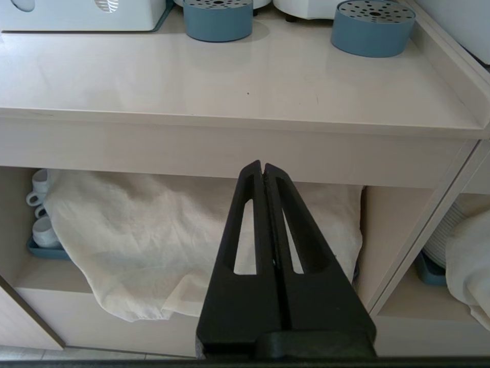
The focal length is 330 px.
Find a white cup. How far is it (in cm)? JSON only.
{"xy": [44, 235], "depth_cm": 78.5}
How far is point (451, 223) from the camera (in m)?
0.685
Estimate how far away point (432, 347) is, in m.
0.811
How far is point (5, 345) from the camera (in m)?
1.024
